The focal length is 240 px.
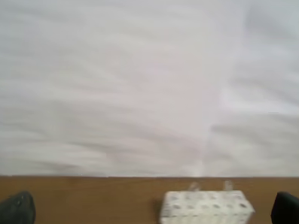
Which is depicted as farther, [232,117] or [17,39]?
[232,117]

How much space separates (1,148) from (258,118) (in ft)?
2.093

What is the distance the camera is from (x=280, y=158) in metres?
0.705

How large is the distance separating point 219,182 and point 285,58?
0.371 m

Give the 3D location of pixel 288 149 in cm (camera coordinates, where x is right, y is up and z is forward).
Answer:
(40.2, -11.0, 69.4)

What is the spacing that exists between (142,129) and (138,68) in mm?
154

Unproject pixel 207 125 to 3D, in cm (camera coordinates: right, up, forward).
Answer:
(14.7, -3.4, 61.9)

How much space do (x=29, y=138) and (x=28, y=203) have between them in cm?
52.6

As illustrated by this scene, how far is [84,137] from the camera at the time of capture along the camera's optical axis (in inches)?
23.00

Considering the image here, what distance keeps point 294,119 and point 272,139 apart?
0.249 feet

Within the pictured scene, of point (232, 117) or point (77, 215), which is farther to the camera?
point (232, 117)

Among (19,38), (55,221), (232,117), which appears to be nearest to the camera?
(19,38)

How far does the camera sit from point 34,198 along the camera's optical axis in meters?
0.561

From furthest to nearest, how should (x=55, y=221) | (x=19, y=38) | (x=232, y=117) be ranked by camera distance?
(x=232, y=117) > (x=55, y=221) > (x=19, y=38)

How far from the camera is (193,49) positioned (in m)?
0.523

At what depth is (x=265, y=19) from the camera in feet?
1.680

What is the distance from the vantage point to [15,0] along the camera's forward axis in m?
0.433

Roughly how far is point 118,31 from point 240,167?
50.5cm

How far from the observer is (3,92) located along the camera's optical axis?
50.5 cm

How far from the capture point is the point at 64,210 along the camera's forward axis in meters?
0.544

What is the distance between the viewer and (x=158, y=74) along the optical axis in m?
0.536

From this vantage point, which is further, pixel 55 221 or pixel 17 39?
pixel 55 221

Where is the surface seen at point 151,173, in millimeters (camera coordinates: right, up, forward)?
(7, -169, 668)
